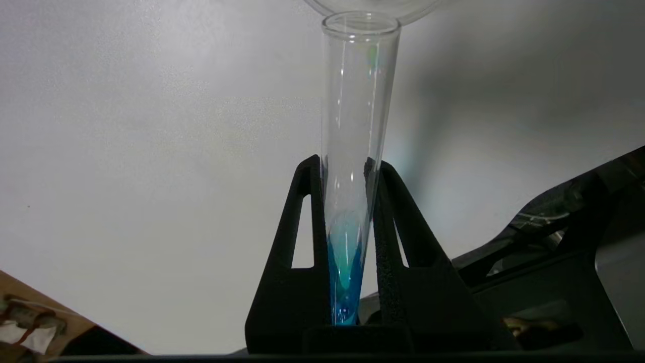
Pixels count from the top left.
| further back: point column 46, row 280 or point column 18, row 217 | Point column 46, row 280 |
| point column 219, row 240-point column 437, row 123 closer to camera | Point column 437, row 123 |
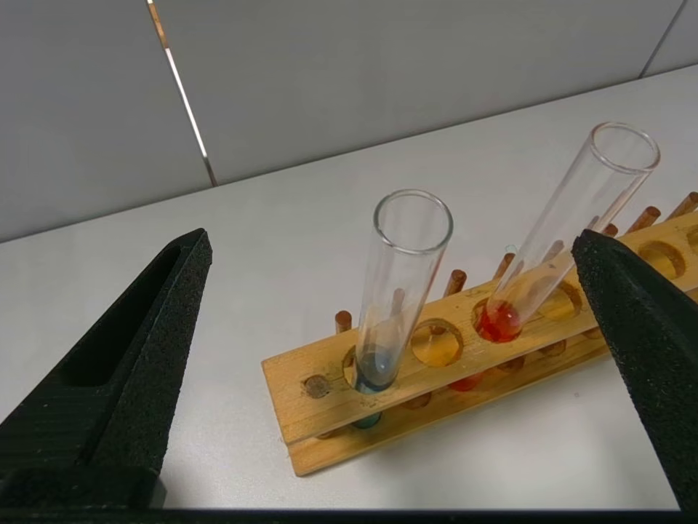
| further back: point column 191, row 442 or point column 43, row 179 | Point column 43, row 179 |
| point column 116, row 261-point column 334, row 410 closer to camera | Point column 334, row 410 |
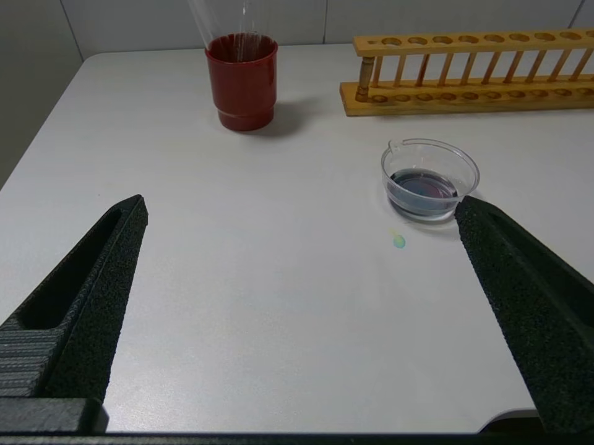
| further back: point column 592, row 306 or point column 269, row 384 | Point column 269, row 384 |
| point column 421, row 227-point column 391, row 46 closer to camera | Point column 421, row 227 |
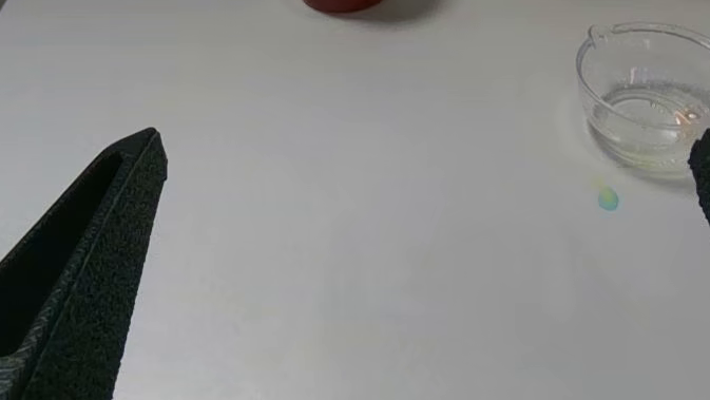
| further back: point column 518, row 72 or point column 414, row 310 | Point column 518, row 72 |
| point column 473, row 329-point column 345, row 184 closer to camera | Point column 473, row 329 |
